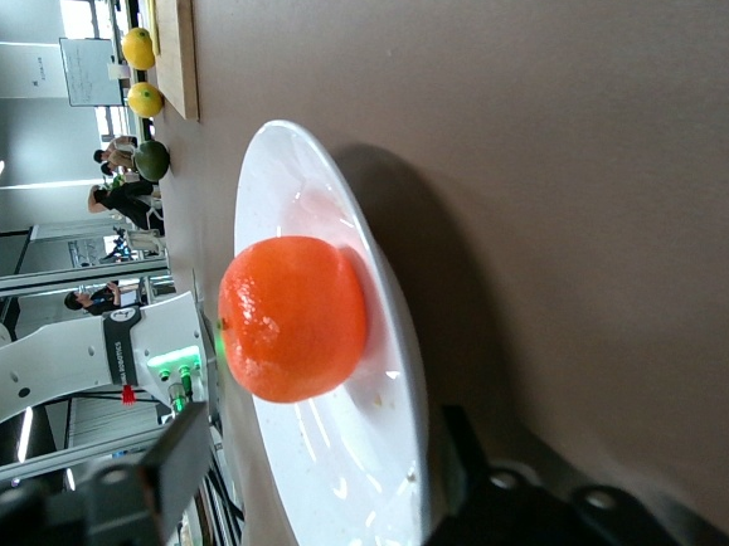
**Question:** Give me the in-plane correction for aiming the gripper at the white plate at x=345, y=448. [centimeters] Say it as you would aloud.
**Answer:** right by one centimetre, down by five centimetres

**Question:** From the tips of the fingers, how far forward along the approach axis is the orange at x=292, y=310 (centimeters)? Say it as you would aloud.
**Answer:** three centimetres

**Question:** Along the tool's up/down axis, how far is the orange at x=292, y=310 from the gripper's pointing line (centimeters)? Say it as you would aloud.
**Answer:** up by three centimetres

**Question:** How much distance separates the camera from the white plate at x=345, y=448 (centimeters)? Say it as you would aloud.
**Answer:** twenty-five centimetres

